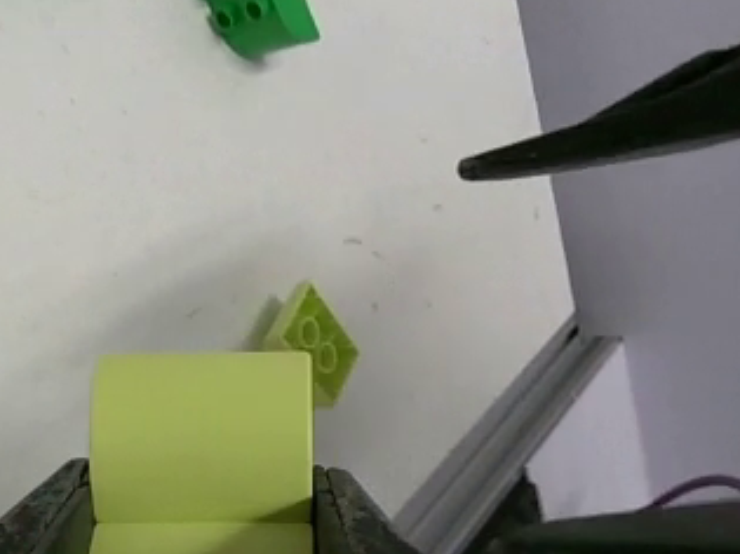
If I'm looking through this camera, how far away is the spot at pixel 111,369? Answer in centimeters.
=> about 13.0 centimetres
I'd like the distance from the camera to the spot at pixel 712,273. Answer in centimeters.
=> about 68.1 centimetres
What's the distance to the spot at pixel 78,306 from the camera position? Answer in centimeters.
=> about 31.4 centimetres
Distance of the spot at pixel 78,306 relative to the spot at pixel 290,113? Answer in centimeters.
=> about 14.8 centimetres
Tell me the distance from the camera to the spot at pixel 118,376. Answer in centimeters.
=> about 12.9 centimetres
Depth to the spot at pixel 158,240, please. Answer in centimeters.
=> about 34.8 centimetres
